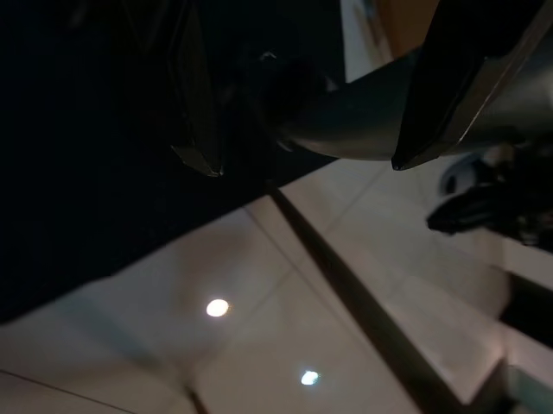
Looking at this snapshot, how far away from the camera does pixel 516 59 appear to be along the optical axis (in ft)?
0.219

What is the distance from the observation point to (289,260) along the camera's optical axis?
1.034 metres

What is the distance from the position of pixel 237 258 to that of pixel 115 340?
350mm

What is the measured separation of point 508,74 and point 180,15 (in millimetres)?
67

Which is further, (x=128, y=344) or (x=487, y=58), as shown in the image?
(x=128, y=344)

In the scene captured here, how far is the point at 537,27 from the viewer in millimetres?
63

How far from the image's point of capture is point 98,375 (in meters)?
0.822

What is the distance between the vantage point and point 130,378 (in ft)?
2.814

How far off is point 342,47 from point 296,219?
487 millimetres

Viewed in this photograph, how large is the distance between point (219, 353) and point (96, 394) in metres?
0.316

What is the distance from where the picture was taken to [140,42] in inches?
2.55

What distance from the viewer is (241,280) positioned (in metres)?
0.954

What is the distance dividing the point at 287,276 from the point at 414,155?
38.39 inches

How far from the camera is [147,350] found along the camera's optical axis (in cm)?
86.1

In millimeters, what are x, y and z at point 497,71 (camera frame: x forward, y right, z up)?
(69, 44, 29)

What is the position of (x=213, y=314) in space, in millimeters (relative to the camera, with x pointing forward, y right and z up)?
(937, -177, -273)

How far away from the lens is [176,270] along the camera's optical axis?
84.1 centimetres

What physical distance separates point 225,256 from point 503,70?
86.3cm

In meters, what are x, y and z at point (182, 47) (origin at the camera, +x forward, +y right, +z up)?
(0.069, -0.019, 0.034)

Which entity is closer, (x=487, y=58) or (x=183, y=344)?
(x=487, y=58)
